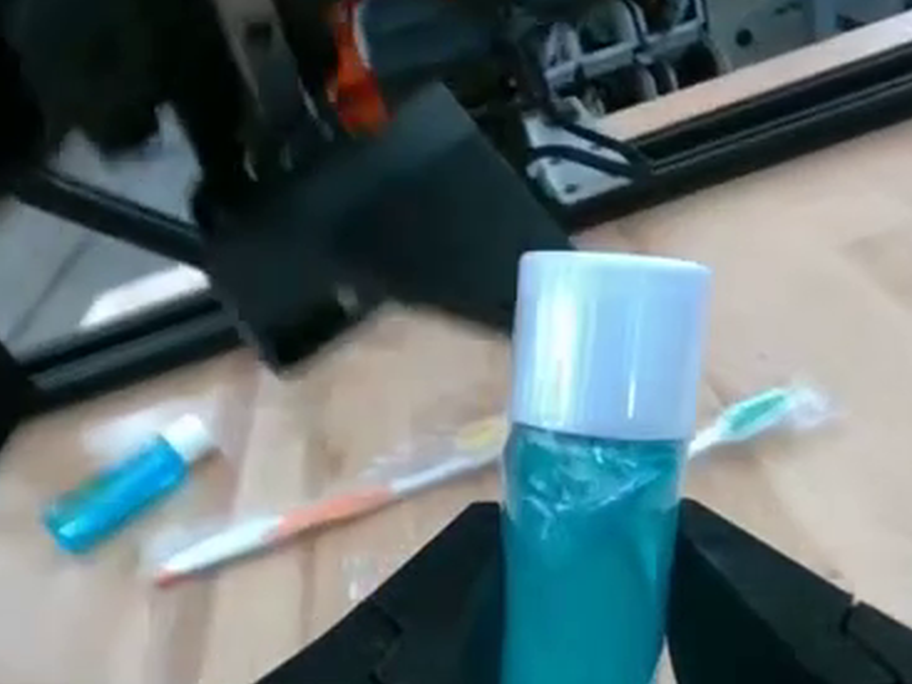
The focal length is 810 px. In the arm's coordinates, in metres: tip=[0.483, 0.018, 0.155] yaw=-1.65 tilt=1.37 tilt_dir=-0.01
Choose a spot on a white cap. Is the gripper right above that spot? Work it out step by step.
White cap: at (610, 349)
Going straight down, the gripper lands at: (579, 531)
Gap right in the picture ≈ 0.011 m
Gap up in the picture ≈ -0.005 m (as if seen from straight overhead; perspective puts the point's pixel above the landing spot)
Picture right, in the arm's axes = (cos(yaw), sin(yaw)) = (cos(-1.65), sin(-1.65)) = (-0.079, -0.997)
Picture up, in the arm's axes = (-sin(yaw), cos(yaw)) = (0.997, -0.079)
Move = gap right * picture right + gap up * picture up = 0.011 * (-0.079, -0.997) + (-0.005) * (0.997, -0.079) = (-0.006, -0.011) m
Target = tip + move = (0.483, 0.018) + (-0.006, -0.011) = (0.477, 0.007) m
Length of the move = sqrt((-0.006)^2 + (-0.011)^2) = 0.013 m
Lined up (within 0.02 m)? 0.013 < 0.02, so yes
